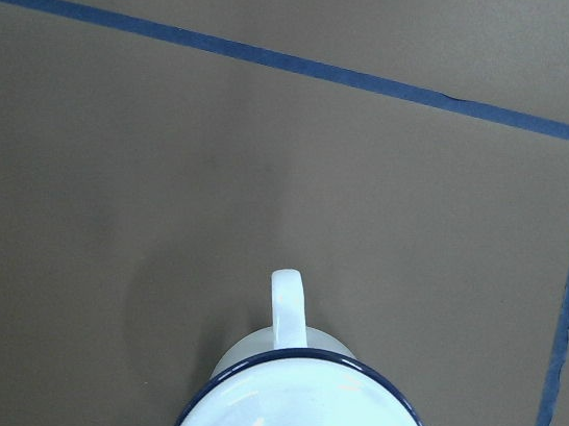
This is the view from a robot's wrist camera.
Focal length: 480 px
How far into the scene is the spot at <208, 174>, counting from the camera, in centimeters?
It's about 29.1 cm away.

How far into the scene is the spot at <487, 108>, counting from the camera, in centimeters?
It's about 29.8 cm away.

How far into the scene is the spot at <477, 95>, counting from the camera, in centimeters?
It's about 29.8 cm away.

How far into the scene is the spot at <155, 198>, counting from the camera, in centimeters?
It's about 28.9 cm away.

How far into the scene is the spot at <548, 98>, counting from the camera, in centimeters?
It's about 29.9 cm away.

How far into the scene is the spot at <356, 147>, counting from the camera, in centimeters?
It's about 29.4 cm away.

